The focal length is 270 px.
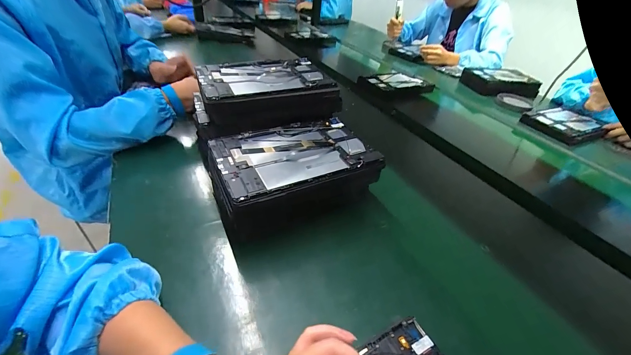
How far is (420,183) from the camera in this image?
78.2 centimetres

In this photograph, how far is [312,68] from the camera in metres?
0.602

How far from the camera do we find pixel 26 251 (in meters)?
0.250

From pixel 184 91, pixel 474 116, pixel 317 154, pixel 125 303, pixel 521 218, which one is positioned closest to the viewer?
pixel 125 303

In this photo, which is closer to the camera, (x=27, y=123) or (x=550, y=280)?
(x=27, y=123)

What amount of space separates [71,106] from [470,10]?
182.0 cm

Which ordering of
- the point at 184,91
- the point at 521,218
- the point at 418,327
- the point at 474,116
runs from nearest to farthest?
the point at 418,327 → the point at 184,91 → the point at 521,218 → the point at 474,116

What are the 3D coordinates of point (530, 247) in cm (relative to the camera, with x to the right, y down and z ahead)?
(54.0, 17.6, 68.9)

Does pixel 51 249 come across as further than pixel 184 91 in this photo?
No

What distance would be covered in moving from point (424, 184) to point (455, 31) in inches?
51.74

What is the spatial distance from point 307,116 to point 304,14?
1.955 m

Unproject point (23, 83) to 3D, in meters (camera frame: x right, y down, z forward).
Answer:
(-0.498, -0.161, 0.469)

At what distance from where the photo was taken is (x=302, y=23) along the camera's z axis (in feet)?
6.512

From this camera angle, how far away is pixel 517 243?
2.318ft

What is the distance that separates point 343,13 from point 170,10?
4.690 ft

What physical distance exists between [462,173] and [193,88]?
2.277 feet

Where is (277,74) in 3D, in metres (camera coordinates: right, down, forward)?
(-0.077, -0.207, 0.550)

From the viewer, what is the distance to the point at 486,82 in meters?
1.101

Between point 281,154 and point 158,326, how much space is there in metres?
0.257

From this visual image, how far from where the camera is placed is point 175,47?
1441 millimetres

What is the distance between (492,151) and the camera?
101.7cm

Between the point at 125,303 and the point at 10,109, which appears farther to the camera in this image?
the point at 10,109

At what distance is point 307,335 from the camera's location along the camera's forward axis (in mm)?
239
